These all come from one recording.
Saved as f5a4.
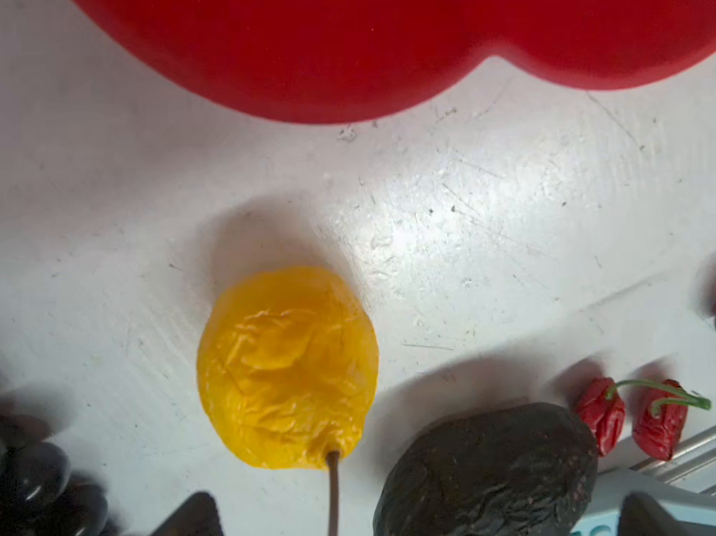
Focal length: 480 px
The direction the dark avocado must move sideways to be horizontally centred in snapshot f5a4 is left.
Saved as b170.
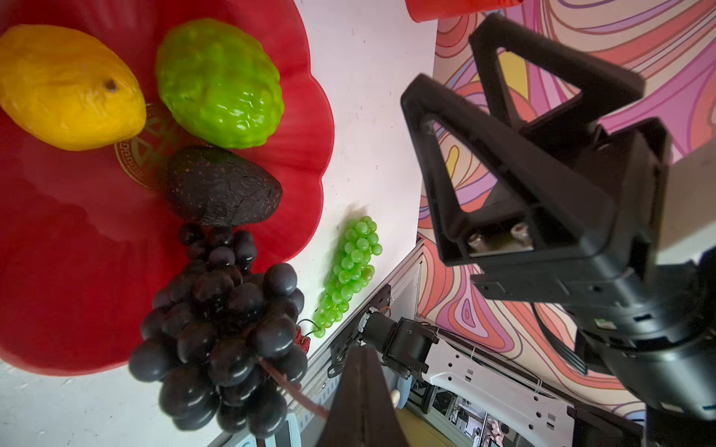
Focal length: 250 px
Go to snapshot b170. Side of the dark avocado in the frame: left.
